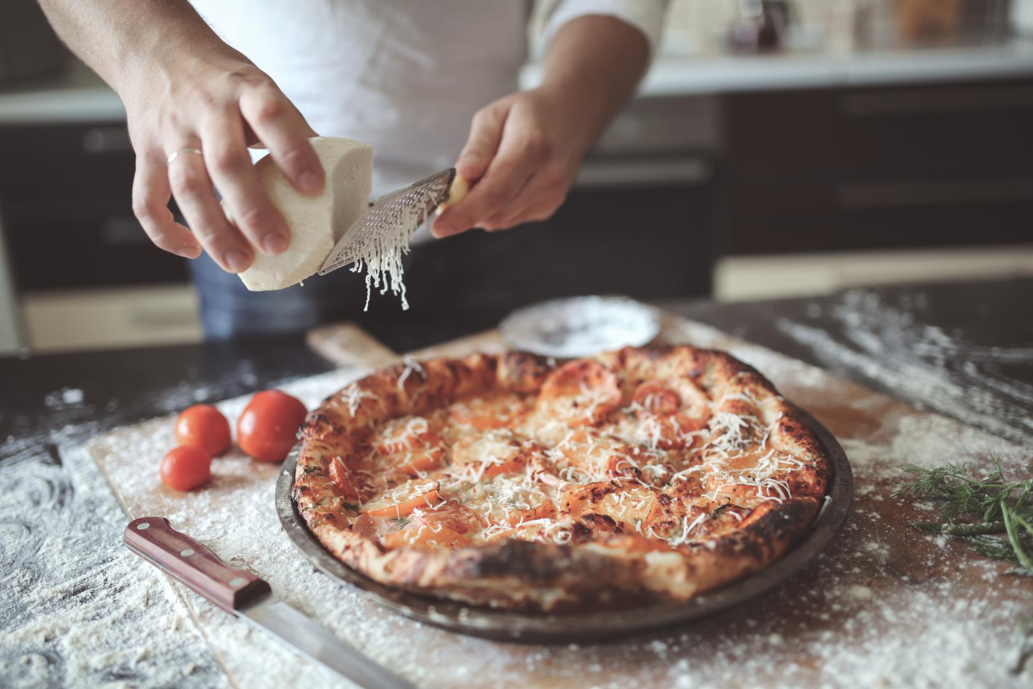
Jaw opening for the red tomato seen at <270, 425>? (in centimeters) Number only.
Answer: 4.6
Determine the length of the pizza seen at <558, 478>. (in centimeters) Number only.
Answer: 30.7
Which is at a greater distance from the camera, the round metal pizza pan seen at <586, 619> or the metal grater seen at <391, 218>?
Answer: metal grater
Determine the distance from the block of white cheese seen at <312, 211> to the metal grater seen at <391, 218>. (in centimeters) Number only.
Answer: 6.6
